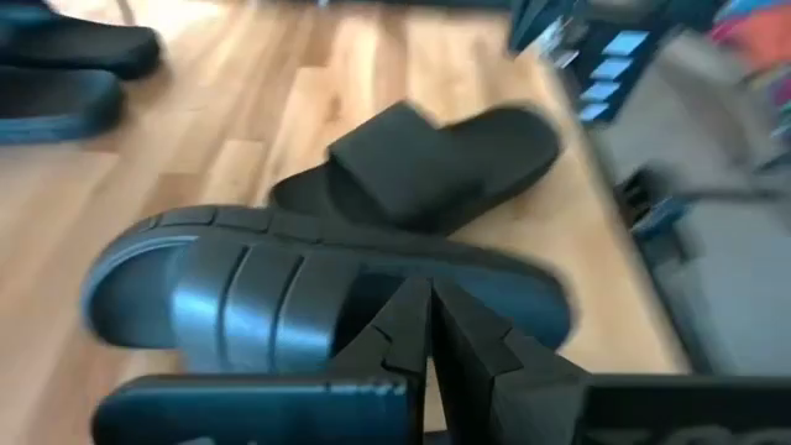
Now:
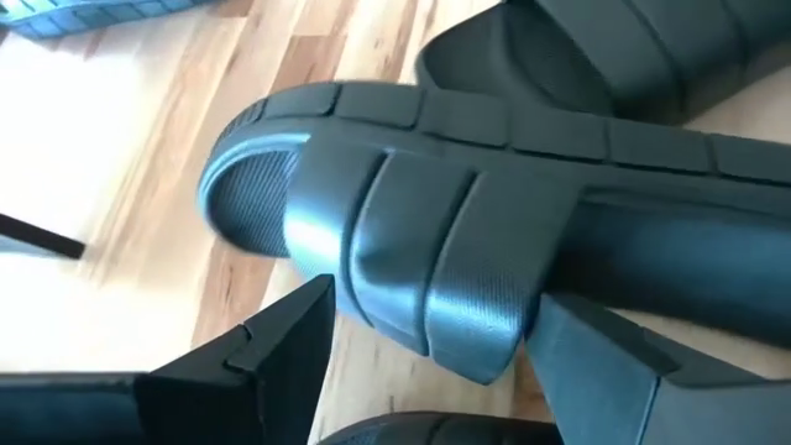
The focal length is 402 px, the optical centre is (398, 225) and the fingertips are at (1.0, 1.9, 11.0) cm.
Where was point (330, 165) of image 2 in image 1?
[212, 253]
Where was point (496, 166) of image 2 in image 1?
[314, 253]
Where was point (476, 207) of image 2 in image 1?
[303, 270]
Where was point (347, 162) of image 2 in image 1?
[224, 251]
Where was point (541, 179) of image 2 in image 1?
[340, 256]
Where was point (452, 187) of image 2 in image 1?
[290, 260]
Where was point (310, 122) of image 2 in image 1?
[198, 228]
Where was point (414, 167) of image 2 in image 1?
[267, 249]
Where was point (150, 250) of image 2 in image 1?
out of view
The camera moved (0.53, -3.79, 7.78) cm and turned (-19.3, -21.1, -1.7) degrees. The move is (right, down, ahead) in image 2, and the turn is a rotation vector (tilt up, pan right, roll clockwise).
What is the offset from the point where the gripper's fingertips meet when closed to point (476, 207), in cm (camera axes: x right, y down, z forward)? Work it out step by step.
Match in image 1: (303, 270)
Lens distortion: small
With the camera's turn undone = (303, 270) rotated by (19.3, 21.1, 1.7) degrees = (455, 131)
Parallax in y = 131 - 207 = -76 px
Pixels from centre = 131 - 225 = -94 px
Depth = (focal length * move down - pixels from centre * move ahead) / parallax = (402 * (-3.79) - (-94) * 7.78) / (-76) = (-1523.58 - (-731.32)) / (-76) = -792.26 / (-76) = 10.4 cm
Right of the camera = (x - centre x) * depth / focal length = (476 - 398) * 10.4 / 402 = 2.0 cm
Down from the camera = (y - centre y) * depth / focal length = (207 - 225) * 10.4 / 402 = -0.5 cm
From the fingertips = (right, down, depth) - fingertips = (2.0, -0.5, 10.4) - (1.0, 1.9, 11.0) = (1.0, -2.4, -0.6) cm
Is that point where the fingertips would close? no
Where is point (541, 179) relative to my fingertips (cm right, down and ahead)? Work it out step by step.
Match in image 1: (340, 256)
Lens distortion: small
With the camera's turn undone = (340, 256) rotated by (19.3, 21.1, 1.7) degrees = (493, 116)
Parallax in y = 116 - 179 = -63 px
Pixels from centre = 116 - 225 = -109 px
Depth = (focal length * move down - pixels from centre * move ahead) / parallax = (402 * (-3.79) - (-109) * 7.78) / (-63) = (-1523.58 - (-848.02)) / (-63) = -675.56 / (-63) = 10.7 cm
Right of the camera = (x - centre x) * depth / focal length = (541 - 398) * 10.7 / 402 = 3.8 cm
Down from the camera = (y - centre y) * depth / focal length = (179 - 225) * 10.7 / 402 = -1.2 cm
From the fingertips = (right, down, depth) - fingertips = (3.8, -1.2, 10.7) - (1.0, 1.9, 11.0) = (2.8, -3.1, -0.3) cm
Is that point where the fingertips would close? no
